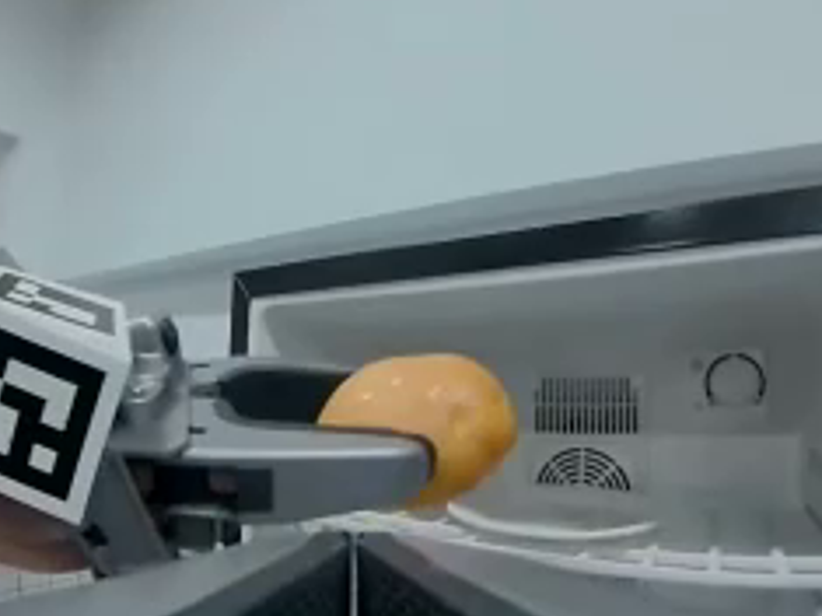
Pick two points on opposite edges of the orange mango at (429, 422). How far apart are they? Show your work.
Physical size ≈ 6.7 cm
Opposite edges: (372, 366), (484, 477)
Size in the image = √((484 - 372)² + (477 - 366)²) = 158 px
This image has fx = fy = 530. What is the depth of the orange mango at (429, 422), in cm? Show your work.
Distance from the camera = focal length · physical size / size in the image = 530 · 6.7 / 158 = 22.5 cm
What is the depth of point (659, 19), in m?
0.777
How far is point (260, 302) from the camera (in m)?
0.381
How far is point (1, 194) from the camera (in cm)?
218.2
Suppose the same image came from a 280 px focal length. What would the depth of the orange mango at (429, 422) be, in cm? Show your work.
Distance from the camera = focal length · physical size / size in the image = 280 · 6.7 / 158 = 11.9 cm
